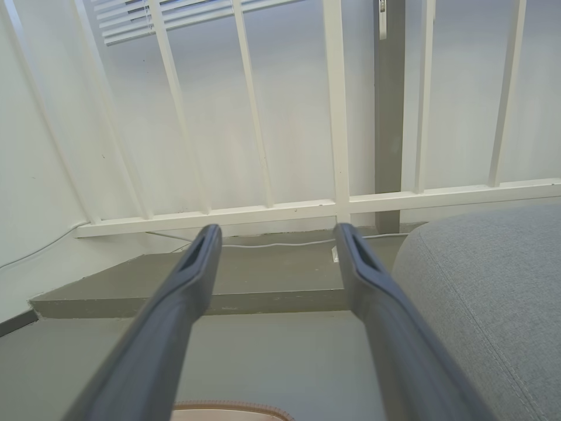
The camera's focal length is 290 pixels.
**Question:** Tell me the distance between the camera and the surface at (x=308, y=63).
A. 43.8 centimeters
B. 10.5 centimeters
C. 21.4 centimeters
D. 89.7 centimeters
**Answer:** D. 89.7 centimeters

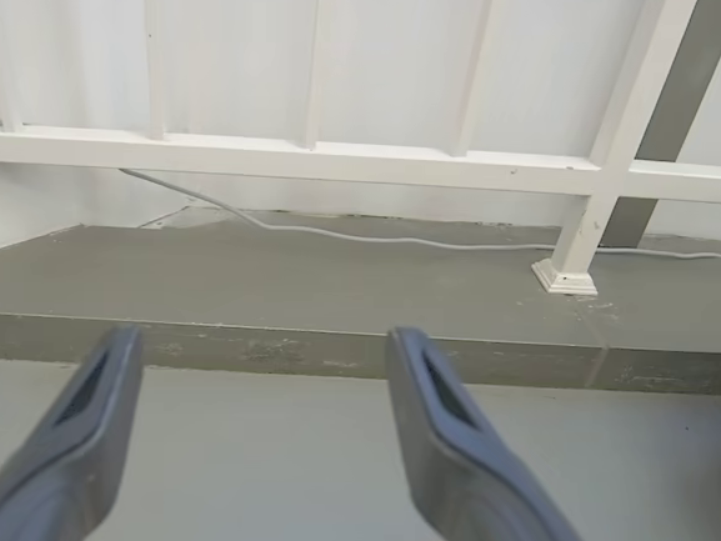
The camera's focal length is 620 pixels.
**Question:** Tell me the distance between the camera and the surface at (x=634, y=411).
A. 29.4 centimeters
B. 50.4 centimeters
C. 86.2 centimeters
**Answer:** C. 86.2 centimeters

